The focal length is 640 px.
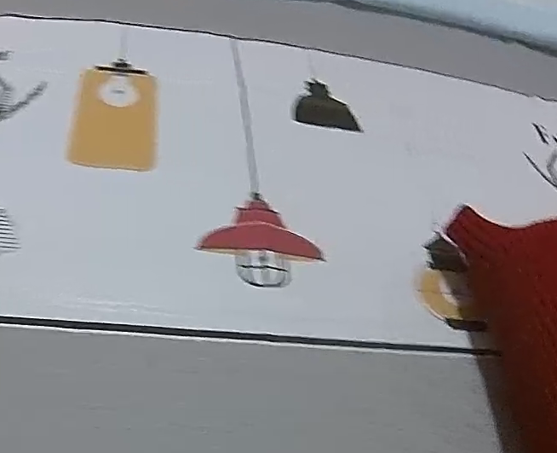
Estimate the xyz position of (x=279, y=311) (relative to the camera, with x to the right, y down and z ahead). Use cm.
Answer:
(0.1, 5.0, 37.1)

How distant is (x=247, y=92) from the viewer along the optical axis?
514 millimetres

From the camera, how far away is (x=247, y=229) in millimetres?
409

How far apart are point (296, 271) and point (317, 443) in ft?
0.37

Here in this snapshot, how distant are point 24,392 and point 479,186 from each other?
38.7cm

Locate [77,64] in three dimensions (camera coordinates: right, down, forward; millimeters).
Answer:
(-158, -136, 490)

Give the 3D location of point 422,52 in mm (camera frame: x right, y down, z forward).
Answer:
(155, -186, 646)

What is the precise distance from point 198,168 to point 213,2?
0.26 meters

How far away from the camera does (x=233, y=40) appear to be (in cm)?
56.7

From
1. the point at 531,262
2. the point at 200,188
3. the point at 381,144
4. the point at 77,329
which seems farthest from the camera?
the point at 381,144

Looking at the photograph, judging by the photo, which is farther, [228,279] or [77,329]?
[228,279]

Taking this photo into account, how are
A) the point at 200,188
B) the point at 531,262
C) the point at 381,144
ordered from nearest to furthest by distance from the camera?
the point at 531,262, the point at 200,188, the point at 381,144

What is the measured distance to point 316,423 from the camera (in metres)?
0.33

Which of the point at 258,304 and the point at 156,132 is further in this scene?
the point at 156,132

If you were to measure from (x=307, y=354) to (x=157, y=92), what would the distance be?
24.7cm

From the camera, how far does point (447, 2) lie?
0.73 m

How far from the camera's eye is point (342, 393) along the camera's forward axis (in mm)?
344

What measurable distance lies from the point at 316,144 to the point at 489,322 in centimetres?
19.0

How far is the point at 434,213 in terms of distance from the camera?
0.47 metres

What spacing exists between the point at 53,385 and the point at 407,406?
19.7 cm

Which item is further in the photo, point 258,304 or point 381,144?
point 381,144

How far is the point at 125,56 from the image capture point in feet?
1.68

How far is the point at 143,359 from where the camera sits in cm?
32.6
